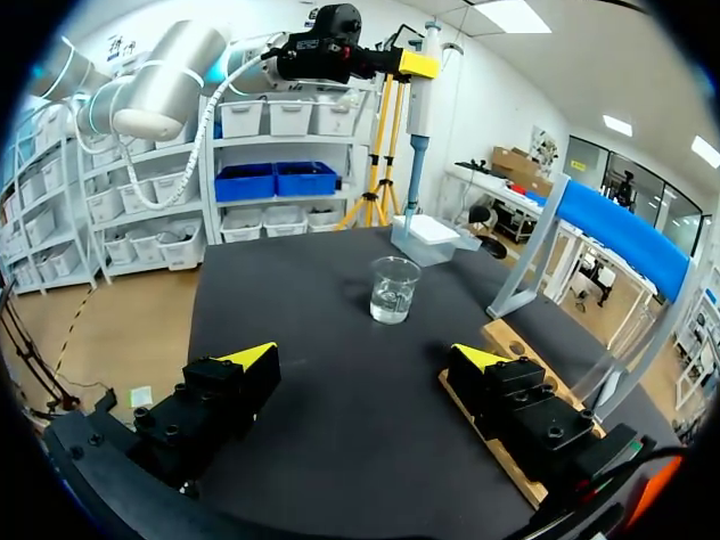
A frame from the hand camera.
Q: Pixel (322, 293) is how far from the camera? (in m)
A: Roughly 0.40 meters from the viewpoint.
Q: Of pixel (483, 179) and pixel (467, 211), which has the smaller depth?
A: Pixel (483, 179), it seems.
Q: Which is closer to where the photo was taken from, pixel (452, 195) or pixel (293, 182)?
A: Pixel (293, 182), by the look of it.
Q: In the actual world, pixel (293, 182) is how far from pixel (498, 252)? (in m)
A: I get 1.56 meters.
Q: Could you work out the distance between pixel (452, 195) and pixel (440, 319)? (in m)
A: approx 2.78 meters
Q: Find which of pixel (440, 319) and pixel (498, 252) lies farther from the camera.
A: Pixel (498, 252), by depth.
